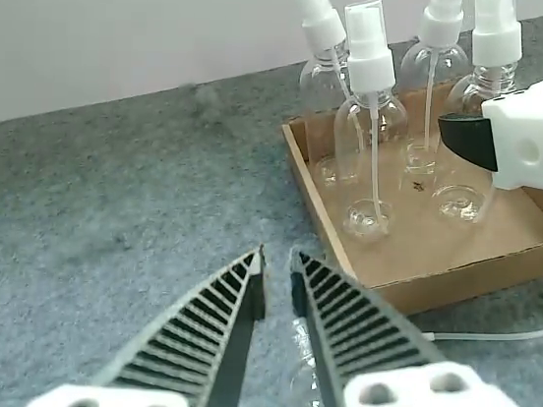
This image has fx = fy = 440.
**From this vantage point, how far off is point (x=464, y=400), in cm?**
Maybe 7.2 cm.

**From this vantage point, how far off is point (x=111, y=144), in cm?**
Maybe 40.8 cm.

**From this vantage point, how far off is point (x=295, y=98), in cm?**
Maybe 41.9 cm.

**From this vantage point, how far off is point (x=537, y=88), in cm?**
Maybe 18.0 cm.

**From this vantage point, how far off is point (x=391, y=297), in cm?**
Maybe 22.9 cm.

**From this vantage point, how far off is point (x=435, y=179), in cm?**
Maybe 32.0 cm.

